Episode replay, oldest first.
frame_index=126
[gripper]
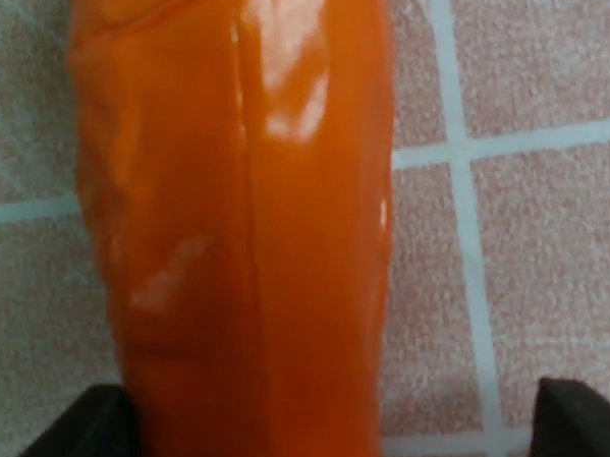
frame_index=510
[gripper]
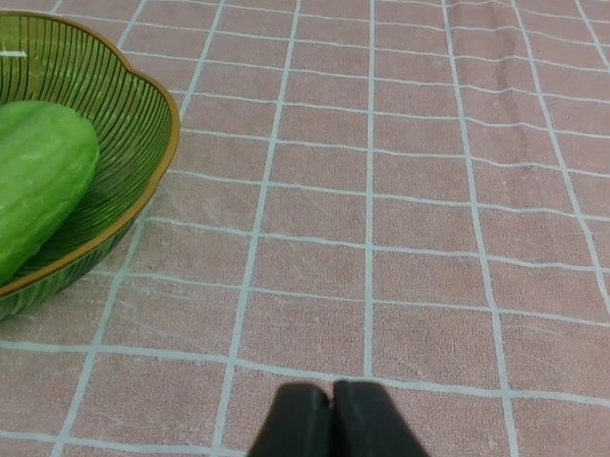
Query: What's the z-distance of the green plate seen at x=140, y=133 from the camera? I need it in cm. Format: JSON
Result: {"estimate_cm": 39.4}
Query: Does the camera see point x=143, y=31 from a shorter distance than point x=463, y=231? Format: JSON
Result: {"estimate": false}
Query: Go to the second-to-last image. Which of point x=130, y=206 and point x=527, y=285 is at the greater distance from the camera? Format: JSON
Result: {"estimate": "point x=527, y=285"}
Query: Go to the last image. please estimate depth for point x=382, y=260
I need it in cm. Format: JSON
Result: {"estimate_cm": 38.4}
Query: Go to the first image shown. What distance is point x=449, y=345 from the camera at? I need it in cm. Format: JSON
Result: {"estimate_cm": 12.8}
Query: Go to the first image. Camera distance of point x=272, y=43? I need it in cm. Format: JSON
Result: {"estimate_cm": 9.1}
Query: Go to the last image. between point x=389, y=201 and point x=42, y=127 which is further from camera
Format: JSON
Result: {"estimate": "point x=389, y=201"}
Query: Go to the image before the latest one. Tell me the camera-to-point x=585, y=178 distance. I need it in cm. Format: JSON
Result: {"estimate_cm": 12.4}
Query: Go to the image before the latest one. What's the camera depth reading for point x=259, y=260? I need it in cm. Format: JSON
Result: {"estimate_cm": 9.4}
